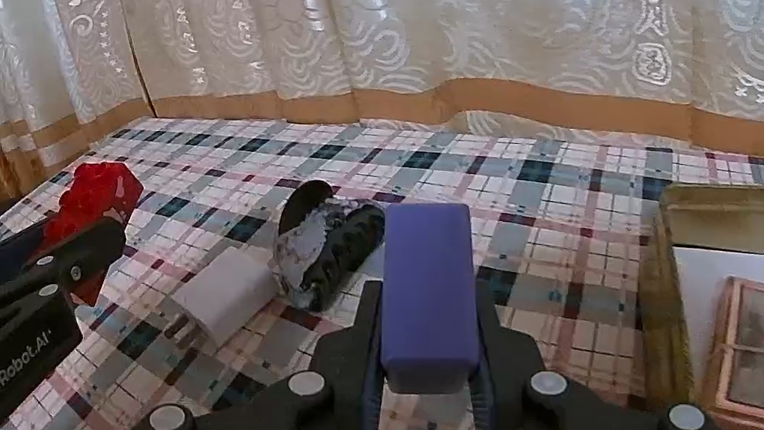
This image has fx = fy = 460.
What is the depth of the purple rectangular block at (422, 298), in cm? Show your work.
Actual size ≈ 1.9 cm
Endpoints: (382, 298), (474, 298)
Size in the image = 474 - 382 = 92 px
Depth = focal length * actual size / size in the image = 460 * 1.9 / 92 = 9.5 cm
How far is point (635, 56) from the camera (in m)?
0.296
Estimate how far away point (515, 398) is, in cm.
7.6
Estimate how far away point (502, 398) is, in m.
0.076
